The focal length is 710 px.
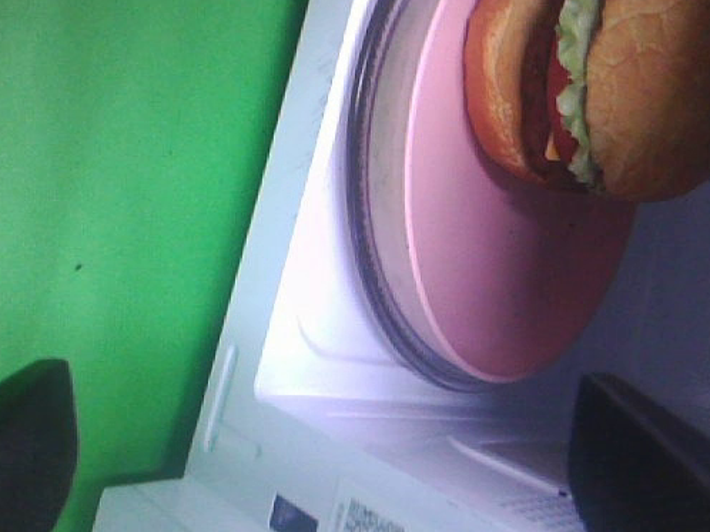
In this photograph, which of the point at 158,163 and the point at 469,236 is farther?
the point at 469,236

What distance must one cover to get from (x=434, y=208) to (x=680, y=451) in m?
0.211

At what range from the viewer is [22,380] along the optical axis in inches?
4.39

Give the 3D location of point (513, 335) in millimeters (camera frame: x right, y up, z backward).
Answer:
(73, -32, -334)

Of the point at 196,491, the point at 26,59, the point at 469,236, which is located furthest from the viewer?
the point at 469,236

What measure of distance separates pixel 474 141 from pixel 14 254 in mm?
193

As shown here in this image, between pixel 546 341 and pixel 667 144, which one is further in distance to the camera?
pixel 546 341

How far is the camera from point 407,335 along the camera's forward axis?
29.2cm

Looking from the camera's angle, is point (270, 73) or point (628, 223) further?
point (628, 223)

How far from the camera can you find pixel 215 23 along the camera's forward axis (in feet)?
0.886

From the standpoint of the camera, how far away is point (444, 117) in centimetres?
30.0

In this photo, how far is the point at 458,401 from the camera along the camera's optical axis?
0.345 meters

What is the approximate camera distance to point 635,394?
116 mm

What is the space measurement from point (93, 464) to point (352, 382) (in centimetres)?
10.2

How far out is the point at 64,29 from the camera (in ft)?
0.749

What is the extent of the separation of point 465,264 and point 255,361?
0.112 m

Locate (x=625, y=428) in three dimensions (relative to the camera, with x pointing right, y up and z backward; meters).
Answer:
(0.042, -0.025, -0.115)

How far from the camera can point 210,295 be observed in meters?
0.281

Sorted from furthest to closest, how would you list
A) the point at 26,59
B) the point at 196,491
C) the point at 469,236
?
1. the point at 469,236
2. the point at 196,491
3. the point at 26,59

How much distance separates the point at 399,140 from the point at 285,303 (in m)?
0.073

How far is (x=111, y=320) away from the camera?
0.253 meters

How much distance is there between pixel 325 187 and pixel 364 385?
0.283 feet

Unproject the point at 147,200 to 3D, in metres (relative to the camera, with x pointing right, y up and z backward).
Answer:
(-0.075, 0.024, -0.255)
